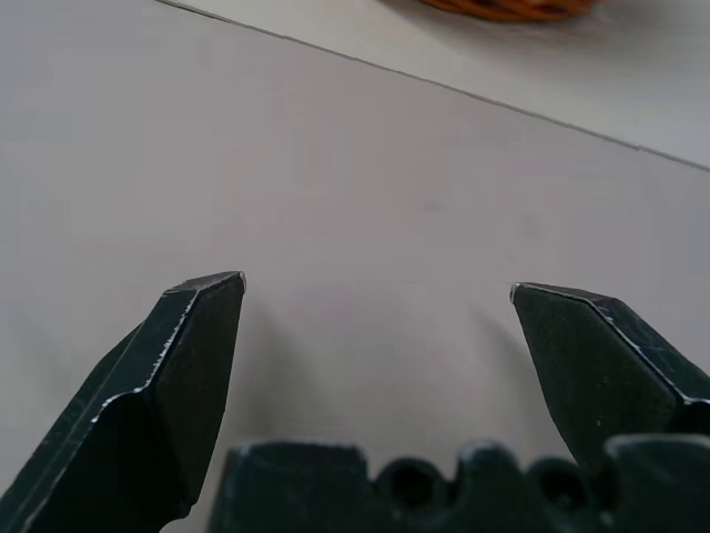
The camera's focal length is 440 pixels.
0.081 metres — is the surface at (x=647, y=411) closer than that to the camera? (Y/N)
Y.
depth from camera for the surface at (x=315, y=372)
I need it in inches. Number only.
4.5
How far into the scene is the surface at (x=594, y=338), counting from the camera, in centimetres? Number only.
7.2
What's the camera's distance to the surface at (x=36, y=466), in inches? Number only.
2.0
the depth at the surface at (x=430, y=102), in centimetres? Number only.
19.1
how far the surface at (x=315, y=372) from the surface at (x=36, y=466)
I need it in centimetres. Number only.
6.8
